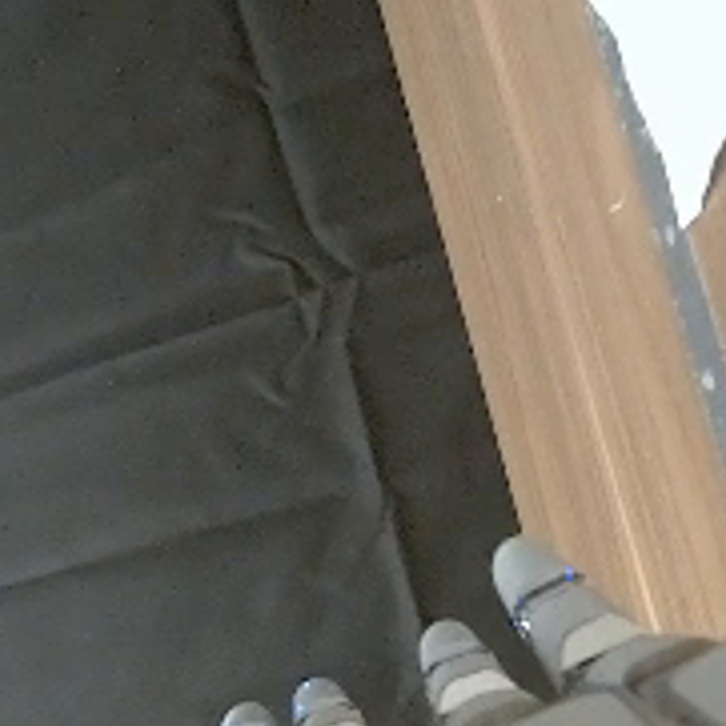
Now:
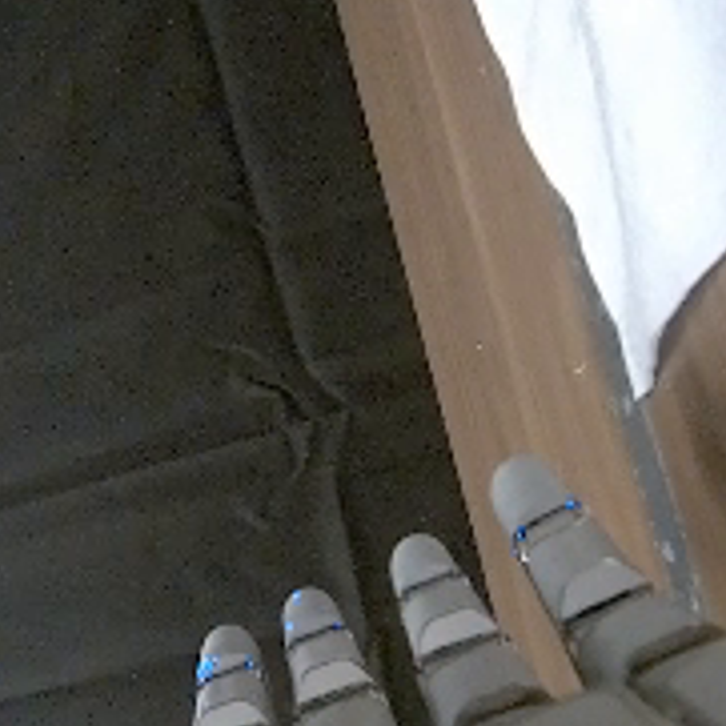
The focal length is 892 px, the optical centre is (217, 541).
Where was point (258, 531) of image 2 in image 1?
[272, 404]
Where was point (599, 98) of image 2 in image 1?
out of view
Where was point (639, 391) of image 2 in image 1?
[685, 217]
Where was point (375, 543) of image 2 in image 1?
[387, 414]
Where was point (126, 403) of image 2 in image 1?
[132, 278]
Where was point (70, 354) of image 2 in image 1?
[72, 230]
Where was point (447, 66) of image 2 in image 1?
out of view
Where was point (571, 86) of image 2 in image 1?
out of view
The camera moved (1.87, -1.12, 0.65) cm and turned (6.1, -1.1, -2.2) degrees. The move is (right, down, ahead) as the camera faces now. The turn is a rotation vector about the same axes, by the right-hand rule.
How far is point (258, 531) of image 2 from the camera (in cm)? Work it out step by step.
In image 1: (272, 404)
Lens distortion: small, but non-square pixels can throw off triangulation
Estimated depth ≈ 49.3 cm
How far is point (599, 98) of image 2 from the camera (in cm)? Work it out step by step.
In image 1: out of view, so can't triangulate
Estimated depth ≈ 19.3 cm
